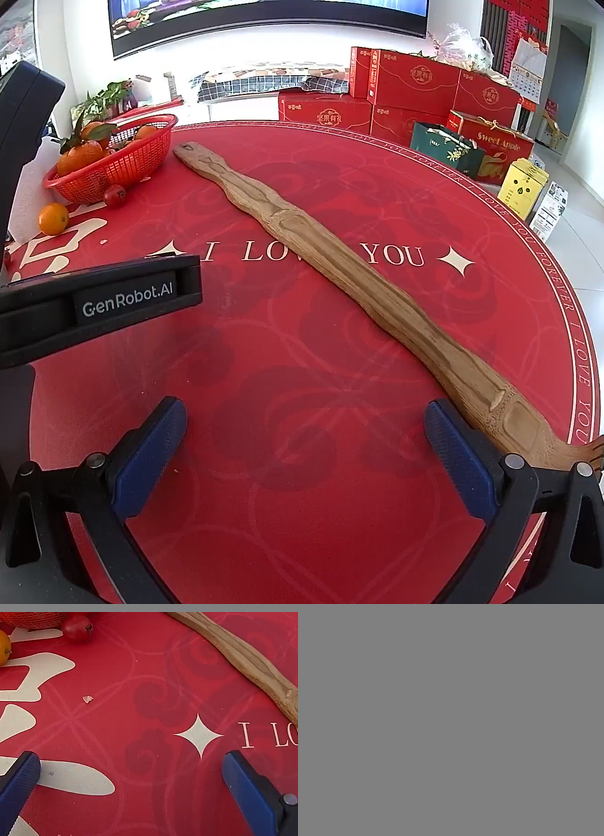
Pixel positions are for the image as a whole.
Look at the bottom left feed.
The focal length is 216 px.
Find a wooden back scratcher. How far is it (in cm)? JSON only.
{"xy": [258, 677], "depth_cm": 14.0}
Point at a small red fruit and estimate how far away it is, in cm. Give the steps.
Position in the image: (77, 628)
Edge pixels: (72, 640), (83, 614)
Size in pixels = √((83 - 72)² + (640 - 614)²) = 28 px
True size ≈ 2.2 cm
Depth = focal length · true size / size in pixels = 216 · 2.2 / 28 = 17.0 cm
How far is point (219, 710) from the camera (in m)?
0.13
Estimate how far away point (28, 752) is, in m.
0.10
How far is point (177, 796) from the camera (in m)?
0.10
